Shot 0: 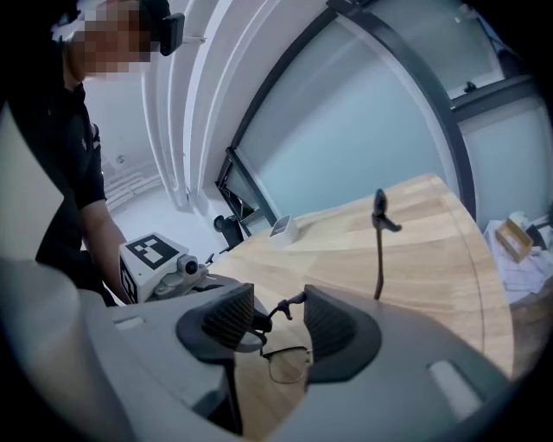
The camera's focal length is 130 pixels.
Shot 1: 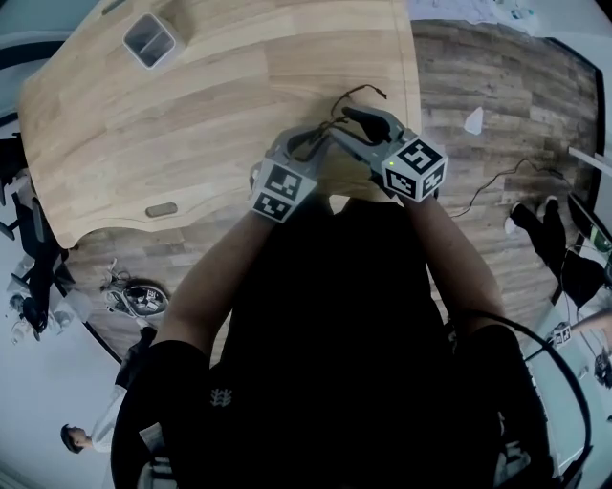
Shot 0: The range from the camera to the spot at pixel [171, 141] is three feet.
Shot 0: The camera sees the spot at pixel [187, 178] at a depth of seven feet.
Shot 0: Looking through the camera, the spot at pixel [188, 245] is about eight feet away.
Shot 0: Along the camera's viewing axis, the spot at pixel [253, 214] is seven feet out.
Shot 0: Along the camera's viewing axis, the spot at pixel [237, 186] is seven feet out.
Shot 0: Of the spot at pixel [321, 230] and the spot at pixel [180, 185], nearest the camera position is the spot at pixel [321, 230].
